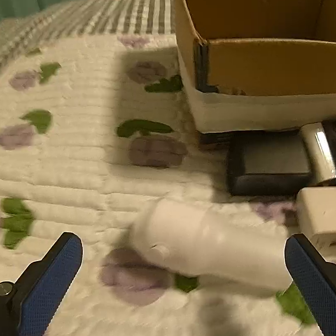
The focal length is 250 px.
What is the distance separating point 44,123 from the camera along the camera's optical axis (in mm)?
229

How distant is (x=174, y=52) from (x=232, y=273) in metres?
0.279

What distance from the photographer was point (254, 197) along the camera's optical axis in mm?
199

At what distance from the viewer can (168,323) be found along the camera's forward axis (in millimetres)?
126

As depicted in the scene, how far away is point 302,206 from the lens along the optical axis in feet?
0.562

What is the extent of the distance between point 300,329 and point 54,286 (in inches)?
5.11

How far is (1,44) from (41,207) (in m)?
0.350

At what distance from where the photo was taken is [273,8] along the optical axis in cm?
26.7

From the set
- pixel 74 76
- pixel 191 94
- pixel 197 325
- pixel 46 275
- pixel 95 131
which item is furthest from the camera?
pixel 74 76

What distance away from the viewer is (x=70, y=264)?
0.317 feet

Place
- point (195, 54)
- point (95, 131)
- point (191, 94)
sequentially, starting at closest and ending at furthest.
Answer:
1. point (195, 54)
2. point (191, 94)
3. point (95, 131)

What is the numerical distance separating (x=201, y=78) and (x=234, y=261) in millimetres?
113

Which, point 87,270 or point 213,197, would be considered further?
point 213,197

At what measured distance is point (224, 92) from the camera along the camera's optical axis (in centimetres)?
16.0

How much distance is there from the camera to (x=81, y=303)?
0.452 ft

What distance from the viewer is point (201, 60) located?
0.143 m

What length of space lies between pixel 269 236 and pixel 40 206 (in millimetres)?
165

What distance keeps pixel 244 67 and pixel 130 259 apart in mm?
145

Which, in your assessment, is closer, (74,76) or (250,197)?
(250,197)

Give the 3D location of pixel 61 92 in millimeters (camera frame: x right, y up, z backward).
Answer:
(-120, 84, -259)

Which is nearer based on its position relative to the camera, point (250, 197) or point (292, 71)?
point (292, 71)

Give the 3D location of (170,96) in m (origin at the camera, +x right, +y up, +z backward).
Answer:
(0.002, 0.076, -0.266)

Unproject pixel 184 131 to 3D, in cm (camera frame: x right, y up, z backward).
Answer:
(1.6, 3.4, -23.7)
